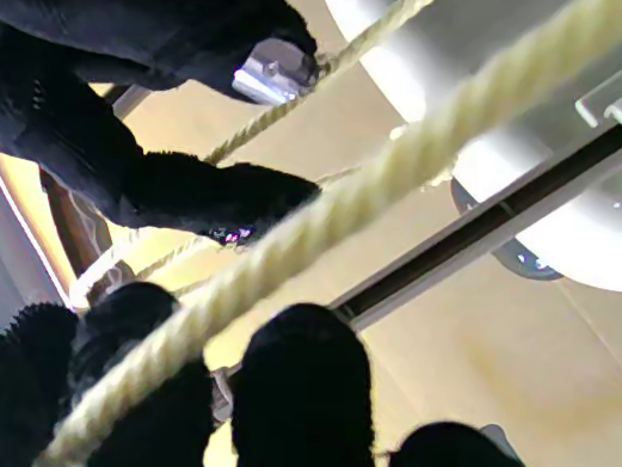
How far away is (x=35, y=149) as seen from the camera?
0.14 metres

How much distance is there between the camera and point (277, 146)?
1.475 feet

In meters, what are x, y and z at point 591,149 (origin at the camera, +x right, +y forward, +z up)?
(0.063, 0.183, 0.018)

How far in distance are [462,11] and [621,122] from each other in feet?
0.18

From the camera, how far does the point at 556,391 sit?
0.39 m

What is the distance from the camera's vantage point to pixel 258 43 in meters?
0.13

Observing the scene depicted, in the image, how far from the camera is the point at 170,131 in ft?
1.57

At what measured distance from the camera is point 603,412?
1.245 ft

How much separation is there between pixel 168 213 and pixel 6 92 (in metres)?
0.05

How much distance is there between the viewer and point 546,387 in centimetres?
38.8

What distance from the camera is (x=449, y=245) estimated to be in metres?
0.18

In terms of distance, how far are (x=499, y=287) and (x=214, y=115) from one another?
0.21 meters

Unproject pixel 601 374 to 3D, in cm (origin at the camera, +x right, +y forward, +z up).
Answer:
(14.5, 38.2, -7.5)

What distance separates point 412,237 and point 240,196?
0.27 m

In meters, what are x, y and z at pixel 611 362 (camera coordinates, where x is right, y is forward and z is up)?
(0.149, 0.382, -0.069)

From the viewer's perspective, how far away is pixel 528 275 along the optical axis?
0.40m

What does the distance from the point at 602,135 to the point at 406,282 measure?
0.181ft
